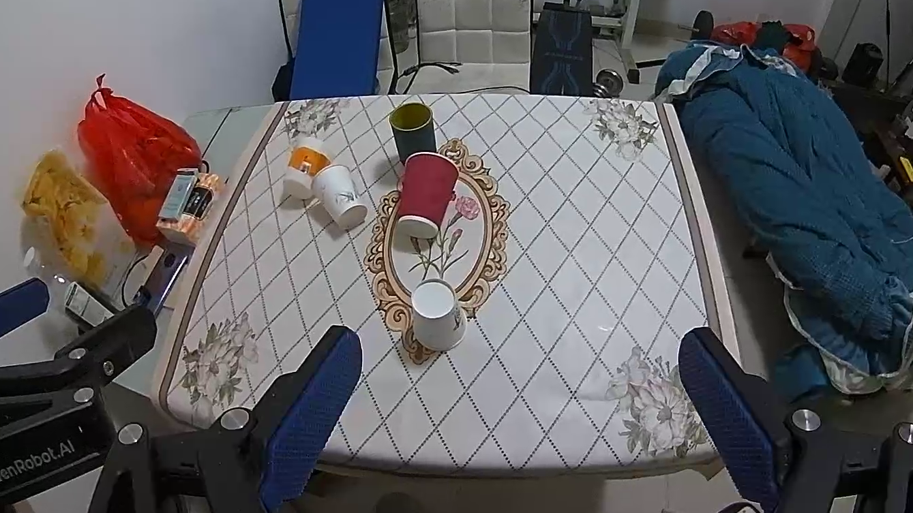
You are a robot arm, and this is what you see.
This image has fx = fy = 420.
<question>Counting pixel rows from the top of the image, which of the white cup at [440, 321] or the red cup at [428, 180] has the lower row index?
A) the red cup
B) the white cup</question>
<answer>A) the red cup</answer>
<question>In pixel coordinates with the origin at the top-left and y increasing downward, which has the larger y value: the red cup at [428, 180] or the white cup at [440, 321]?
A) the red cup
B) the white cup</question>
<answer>B) the white cup</answer>
